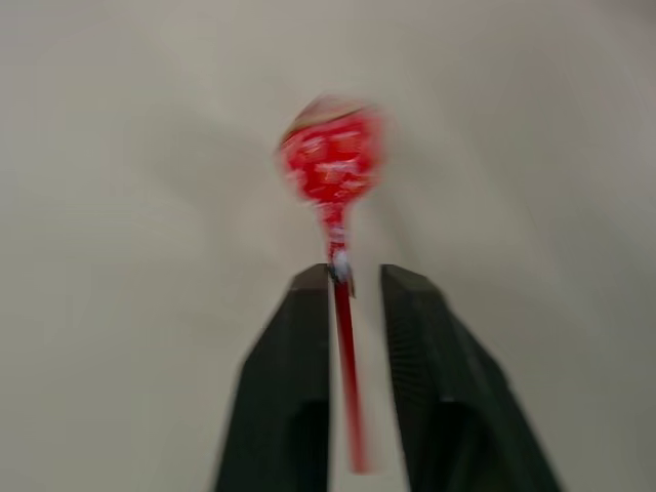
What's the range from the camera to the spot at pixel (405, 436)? 7.4 cm
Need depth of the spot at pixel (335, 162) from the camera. 10.4 cm
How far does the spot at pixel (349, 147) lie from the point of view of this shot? 10.4 cm
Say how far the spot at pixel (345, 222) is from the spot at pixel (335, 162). 1.7 cm
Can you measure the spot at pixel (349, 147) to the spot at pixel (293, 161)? 1.5 cm
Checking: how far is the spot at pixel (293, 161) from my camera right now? 10.7 cm
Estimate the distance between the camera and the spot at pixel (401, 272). 9.1 cm
